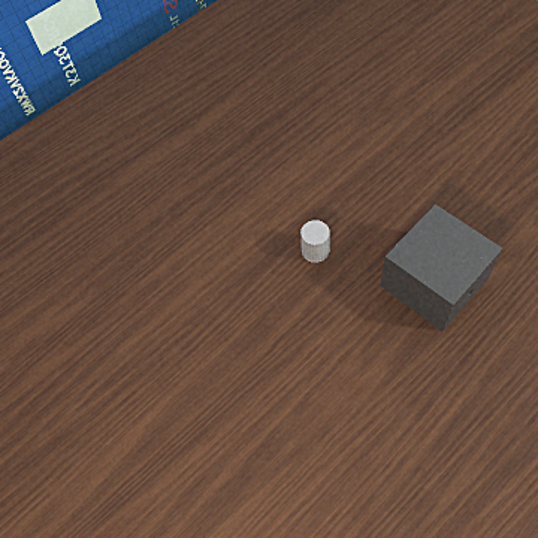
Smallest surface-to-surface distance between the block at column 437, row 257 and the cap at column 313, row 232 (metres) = 0.049
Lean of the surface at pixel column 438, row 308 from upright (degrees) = 0
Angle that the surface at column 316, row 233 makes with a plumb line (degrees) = 89
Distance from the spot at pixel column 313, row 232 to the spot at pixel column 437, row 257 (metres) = 0.097
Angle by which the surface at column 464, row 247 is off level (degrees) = 0
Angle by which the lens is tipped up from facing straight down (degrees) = 30
